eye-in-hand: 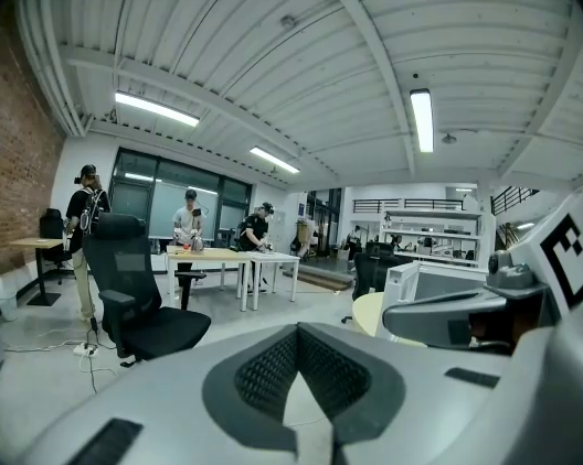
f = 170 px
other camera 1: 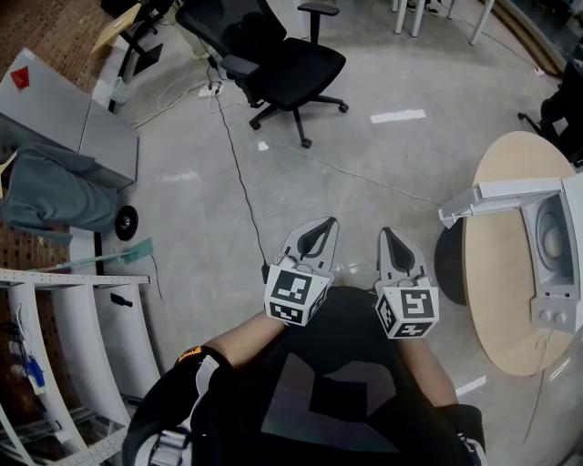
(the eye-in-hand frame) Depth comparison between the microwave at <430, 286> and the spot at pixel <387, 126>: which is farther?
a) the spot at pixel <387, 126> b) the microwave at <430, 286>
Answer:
a
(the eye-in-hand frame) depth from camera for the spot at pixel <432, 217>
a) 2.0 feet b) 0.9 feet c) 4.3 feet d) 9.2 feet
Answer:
d
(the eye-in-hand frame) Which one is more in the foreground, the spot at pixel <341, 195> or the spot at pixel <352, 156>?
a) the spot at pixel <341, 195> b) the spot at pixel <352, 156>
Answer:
b
